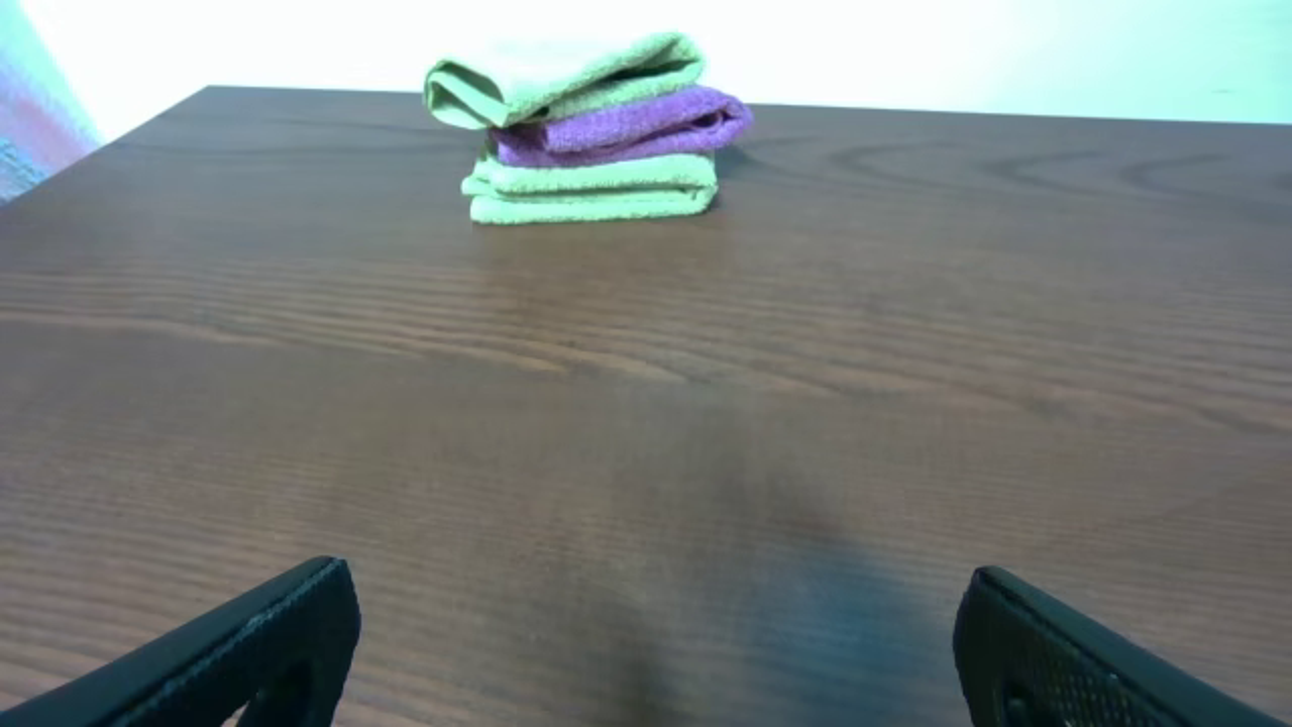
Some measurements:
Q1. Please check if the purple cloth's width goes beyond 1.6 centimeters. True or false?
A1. true

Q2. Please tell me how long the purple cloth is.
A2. ~16.1 centimeters

